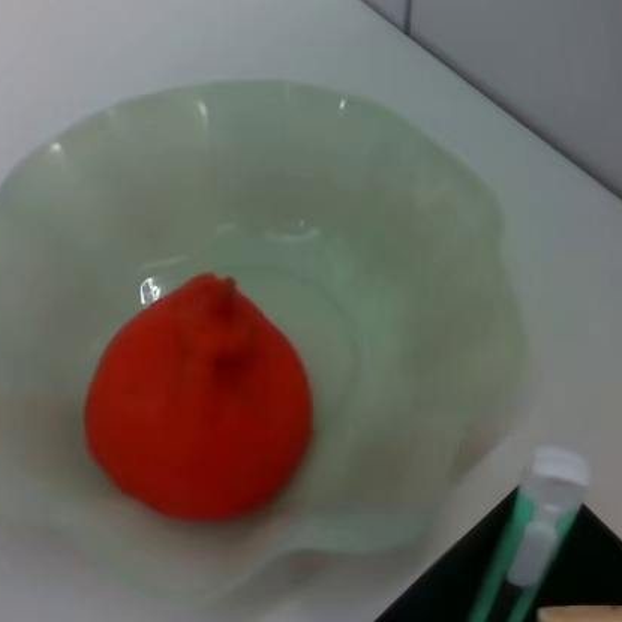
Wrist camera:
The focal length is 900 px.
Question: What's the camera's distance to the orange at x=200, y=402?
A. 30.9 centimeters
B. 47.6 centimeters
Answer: A

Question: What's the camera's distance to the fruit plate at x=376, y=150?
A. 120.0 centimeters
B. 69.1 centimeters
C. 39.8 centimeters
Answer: C

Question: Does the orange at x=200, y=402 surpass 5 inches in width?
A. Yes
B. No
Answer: B

